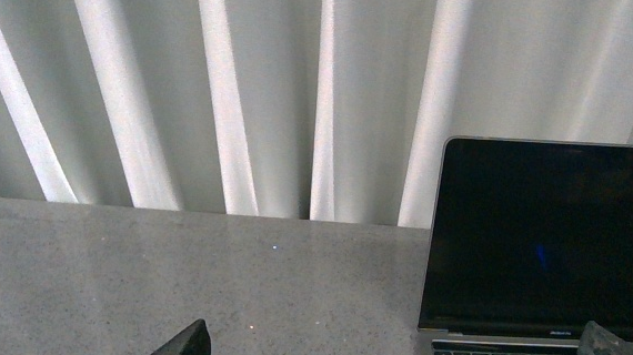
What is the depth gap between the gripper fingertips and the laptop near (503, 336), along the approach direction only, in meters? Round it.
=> 0.27
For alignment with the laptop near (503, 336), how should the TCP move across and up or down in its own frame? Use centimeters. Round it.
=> right: 15, then down: 25
